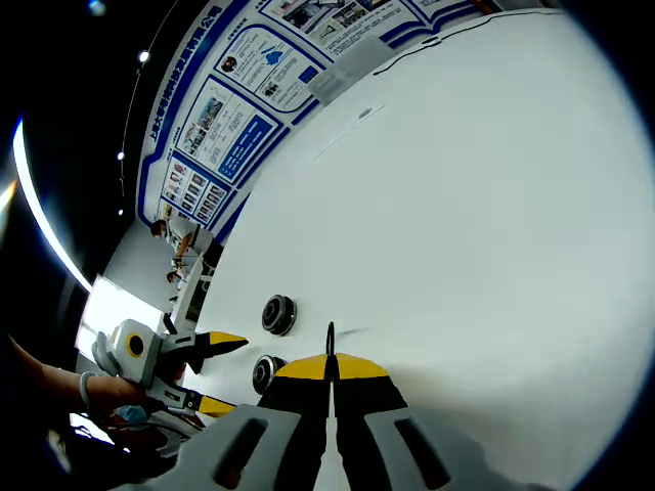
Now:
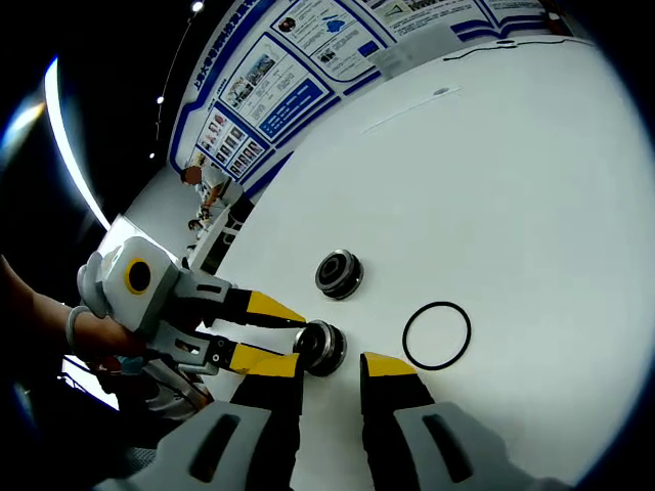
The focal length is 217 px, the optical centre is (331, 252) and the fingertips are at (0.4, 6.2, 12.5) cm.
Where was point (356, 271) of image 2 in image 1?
[289, 310]
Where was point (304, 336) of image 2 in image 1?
[257, 368]
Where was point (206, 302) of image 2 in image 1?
[183, 348]
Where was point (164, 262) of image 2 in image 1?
[150, 334]
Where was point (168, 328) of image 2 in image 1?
[159, 382]
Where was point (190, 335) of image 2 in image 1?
[174, 388]
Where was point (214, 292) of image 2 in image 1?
[187, 340]
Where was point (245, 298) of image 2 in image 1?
[207, 338]
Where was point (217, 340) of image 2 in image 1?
[190, 392]
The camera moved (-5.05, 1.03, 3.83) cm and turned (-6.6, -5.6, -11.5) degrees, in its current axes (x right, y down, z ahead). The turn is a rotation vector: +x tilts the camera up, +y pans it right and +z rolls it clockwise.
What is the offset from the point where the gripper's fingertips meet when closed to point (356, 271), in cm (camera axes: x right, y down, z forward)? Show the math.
In image 1: (289, 310)
Lens distortion: small
Without the rotation = (289, 310) rotated by (6.6, 5.6, 11.5) degrees = (303, 276)
Shift in x = 303 - 356 = -53 px
Pixels from centre = 303 - 331 = -28 px
Depth = (focal length * move right - pixels from centre * move ahead) / shift = (217 * (-5.05) - (-28) * 3.83) / (-53) = (-1095.85 - (-107.24)) / (-53) = -988.61 / (-53) = 18.7 cm
Right of the camera = (x - centre x) * depth / focal length = (356 - 331) * 18.7 / 217 = 2.2 cm
Down from the camera = (y - centre y) * depth / focal length = (271 - 252) * 18.7 / 217 = 1.6 cm
From the fingertips = (right, down, depth) - fingertips = (2.2, 1.6, 18.7) - (0.4, 6.2, 12.5) = (1.8, -4.6, 6.2) cm
Between the fingers? no
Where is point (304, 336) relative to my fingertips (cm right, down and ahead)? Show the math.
In image 1: (257, 368)
Lens distortion: too large to triangulate
Depth: about 16.0 cm
Right of the camera: about -2.1 cm
Down from the camera: about 6.5 cm
From the fingertips = (right, down, depth) - fingertips = (-2.1, 6.5, 16.0) - (0.4, 6.2, 12.5) = (-2.5, 0.3, 3.5) cm
Between the fingers? no
